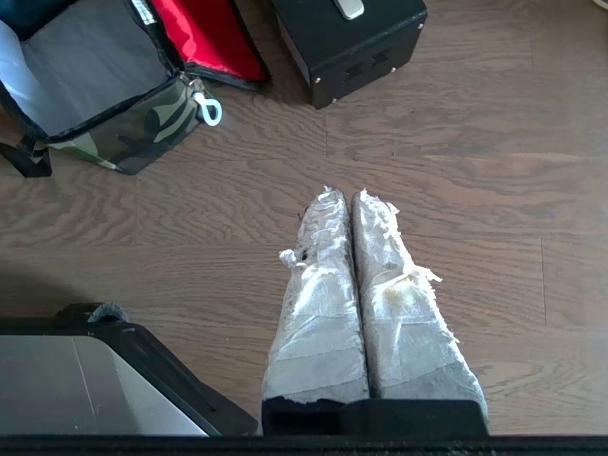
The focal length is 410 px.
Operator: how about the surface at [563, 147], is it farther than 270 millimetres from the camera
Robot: yes
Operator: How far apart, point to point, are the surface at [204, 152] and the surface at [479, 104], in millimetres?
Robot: 435 millimetres
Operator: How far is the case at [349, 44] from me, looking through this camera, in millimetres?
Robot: 507 millimetres
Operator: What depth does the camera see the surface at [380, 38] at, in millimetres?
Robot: 508 millimetres
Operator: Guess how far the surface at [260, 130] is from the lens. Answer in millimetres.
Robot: 649 millimetres
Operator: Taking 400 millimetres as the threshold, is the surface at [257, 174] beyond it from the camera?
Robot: yes
